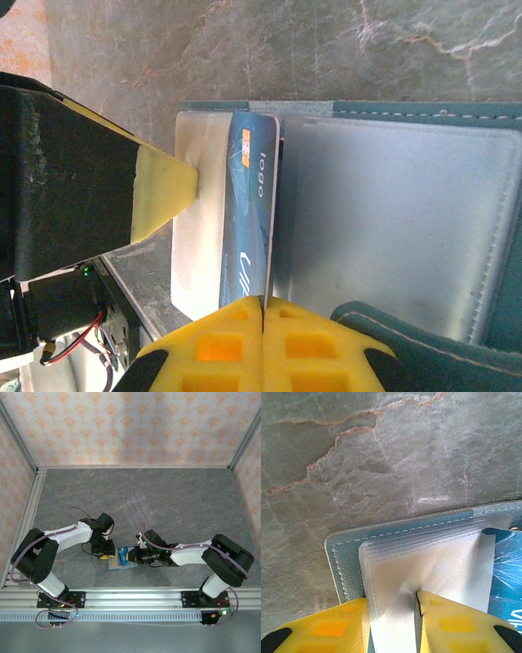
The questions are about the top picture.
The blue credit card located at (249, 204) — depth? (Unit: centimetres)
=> About 9.9 cm.
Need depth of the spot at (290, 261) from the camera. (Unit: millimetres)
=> About 107 mm.
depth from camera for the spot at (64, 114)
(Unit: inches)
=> About 3.7 in.
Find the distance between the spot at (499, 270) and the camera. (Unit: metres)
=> About 0.065 m.
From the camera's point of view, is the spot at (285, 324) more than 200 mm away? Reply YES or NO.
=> NO.
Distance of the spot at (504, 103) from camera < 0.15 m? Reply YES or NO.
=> YES.
